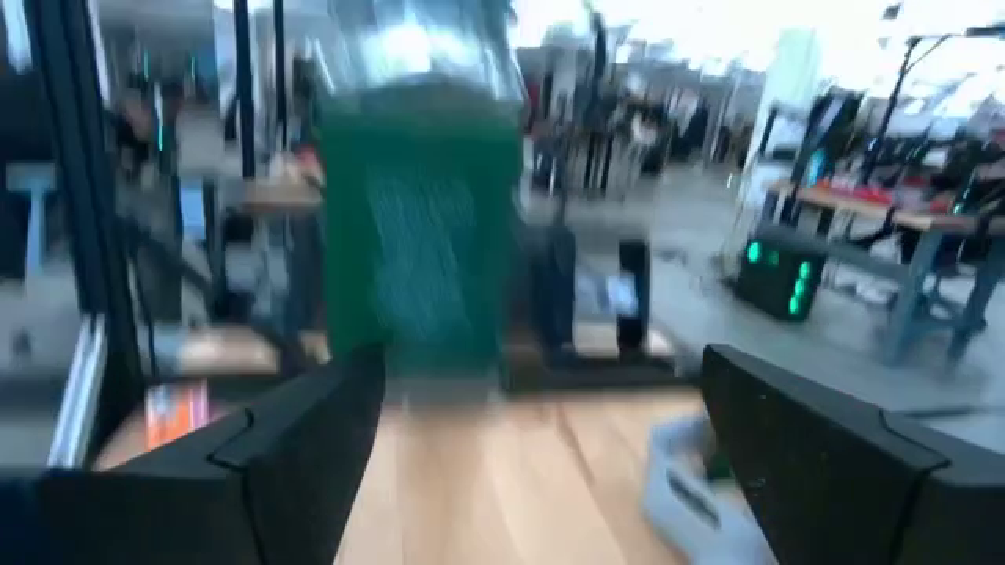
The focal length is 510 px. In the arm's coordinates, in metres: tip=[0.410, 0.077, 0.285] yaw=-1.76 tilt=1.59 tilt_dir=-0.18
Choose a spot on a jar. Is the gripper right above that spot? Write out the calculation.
Jar: at (420, 220)
Going straight down, the gripper lands: below the picture
Offset right in the picture ≈ -0.030 m
Offset up in the picture ≈ 0.015 m
Picture right, in the arm's axes = (cos(yaw), sin(yaw)) = (cos(-1.76), sin(-1.76)) = (-0.188, -0.982)
Picture up, in the arm's axes = (-sin(yaw), cos(yaw)) = (0.982, -0.188)
Move = offset right · picture right + offset up · picture up = -0.030 · (-0.188, -0.982) + 0.015 · (0.982, -0.188) = (0.020, 0.027) m
New position = tip + move = (0.410, 0.077) + (0.020, 0.027) = (0.430, 0.104) m
Length of the move = √(0.020² + 0.027²) = 0.034 m
Lined up (within 0.02 m)? 0.034 ≥ 0.02, so no
